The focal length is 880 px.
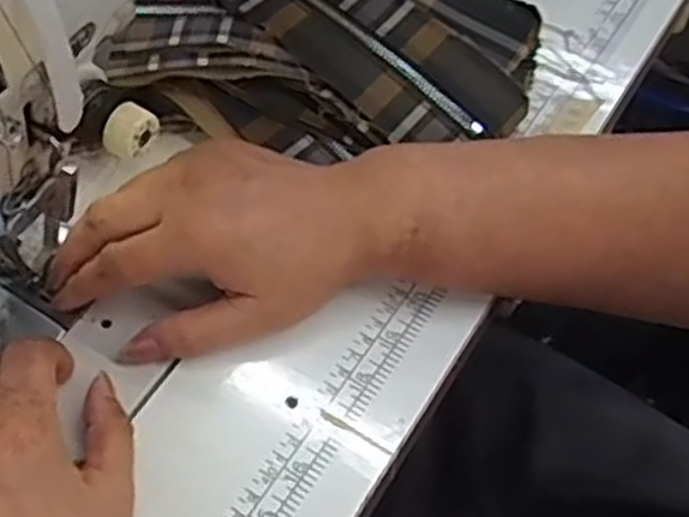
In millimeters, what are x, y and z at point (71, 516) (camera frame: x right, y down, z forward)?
(-102, 96, 323)

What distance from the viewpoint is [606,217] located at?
39.3cm

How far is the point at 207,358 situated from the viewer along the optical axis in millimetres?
395

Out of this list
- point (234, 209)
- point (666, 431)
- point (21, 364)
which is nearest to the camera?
point (21, 364)

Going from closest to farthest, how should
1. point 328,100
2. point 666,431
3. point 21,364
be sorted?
point 21,364 < point 328,100 < point 666,431

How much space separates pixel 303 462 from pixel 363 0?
0.249 m

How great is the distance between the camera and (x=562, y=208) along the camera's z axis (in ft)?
1.294

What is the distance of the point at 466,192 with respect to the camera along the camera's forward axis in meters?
0.395

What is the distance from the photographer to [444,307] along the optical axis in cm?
42.0

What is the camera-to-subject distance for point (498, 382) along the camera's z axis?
597 mm

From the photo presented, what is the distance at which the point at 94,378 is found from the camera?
395 millimetres

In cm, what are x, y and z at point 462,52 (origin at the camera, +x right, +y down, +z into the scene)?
(6.1, -10.8, 46.4)

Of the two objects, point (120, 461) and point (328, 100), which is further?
point (328, 100)

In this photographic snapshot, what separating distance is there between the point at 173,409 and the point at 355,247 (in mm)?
109

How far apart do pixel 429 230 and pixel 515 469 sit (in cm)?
21.7

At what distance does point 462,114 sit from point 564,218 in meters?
0.094

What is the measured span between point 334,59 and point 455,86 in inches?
2.55

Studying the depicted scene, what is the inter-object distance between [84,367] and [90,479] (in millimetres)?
68

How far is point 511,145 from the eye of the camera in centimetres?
41.2

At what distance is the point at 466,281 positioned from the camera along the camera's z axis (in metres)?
0.405

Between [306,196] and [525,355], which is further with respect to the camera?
[525,355]

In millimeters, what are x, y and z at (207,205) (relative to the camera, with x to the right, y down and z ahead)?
(-60, -23, 380)

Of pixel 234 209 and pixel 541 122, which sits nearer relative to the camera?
pixel 234 209
